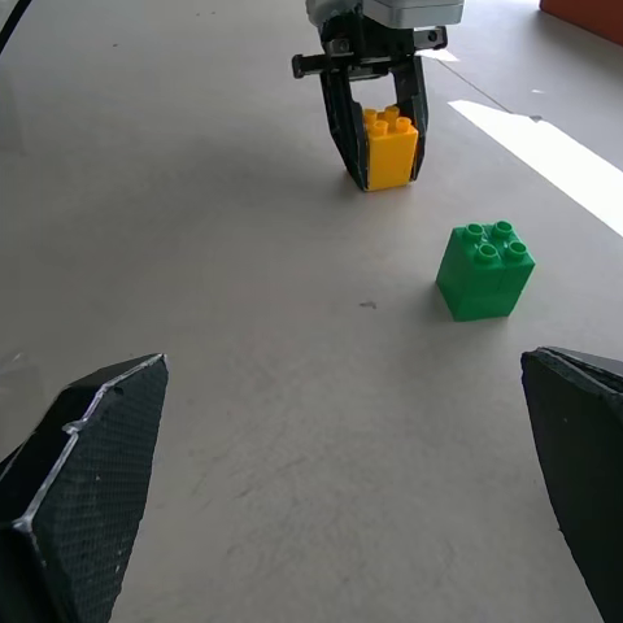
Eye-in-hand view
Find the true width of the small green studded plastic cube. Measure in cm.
In reality, the small green studded plastic cube is 4.8 cm wide.

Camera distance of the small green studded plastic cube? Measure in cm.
The small green studded plastic cube has a depth from the camera of 23.0 cm.

